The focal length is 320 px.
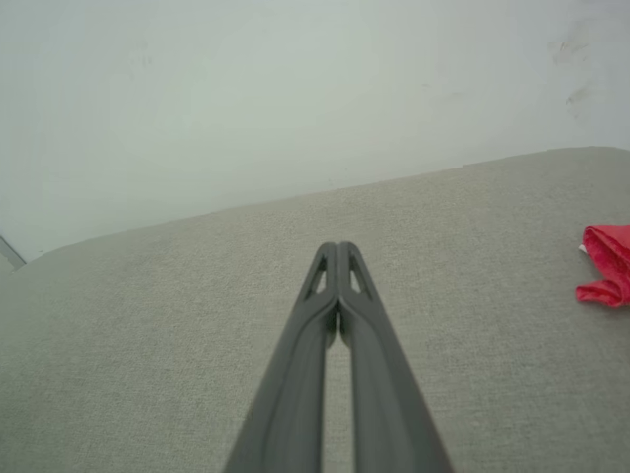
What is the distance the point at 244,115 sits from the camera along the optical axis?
637 millimetres

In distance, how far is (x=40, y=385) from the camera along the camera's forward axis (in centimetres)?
32.5

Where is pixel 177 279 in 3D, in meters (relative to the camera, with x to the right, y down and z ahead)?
(-0.170, 0.053, 0.410)

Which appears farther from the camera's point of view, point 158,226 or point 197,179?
point 197,179

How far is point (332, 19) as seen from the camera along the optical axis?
0.52 meters

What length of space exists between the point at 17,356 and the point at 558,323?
551mm

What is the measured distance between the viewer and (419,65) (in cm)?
53.5

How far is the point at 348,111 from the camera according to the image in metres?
0.60

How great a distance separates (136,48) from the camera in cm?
59.8

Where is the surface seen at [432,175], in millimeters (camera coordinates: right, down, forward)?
(174, -91, 467)

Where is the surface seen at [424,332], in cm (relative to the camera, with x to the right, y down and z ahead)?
(8.7, 7.5, 24.8)

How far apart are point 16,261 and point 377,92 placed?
1.17m

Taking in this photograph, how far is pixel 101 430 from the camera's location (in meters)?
0.27

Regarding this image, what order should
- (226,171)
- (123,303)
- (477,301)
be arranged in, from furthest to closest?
(226,171) > (123,303) > (477,301)

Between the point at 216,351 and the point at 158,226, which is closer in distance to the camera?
the point at 216,351

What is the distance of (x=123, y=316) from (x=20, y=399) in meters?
0.12

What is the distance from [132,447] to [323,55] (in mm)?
587

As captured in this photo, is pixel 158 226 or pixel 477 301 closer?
pixel 477 301

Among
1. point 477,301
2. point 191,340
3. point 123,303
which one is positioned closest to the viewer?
point 477,301

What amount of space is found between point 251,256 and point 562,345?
0.32 meters

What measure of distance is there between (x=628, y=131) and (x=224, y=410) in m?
0.77

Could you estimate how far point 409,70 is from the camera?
0.54m

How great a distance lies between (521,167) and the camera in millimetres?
408
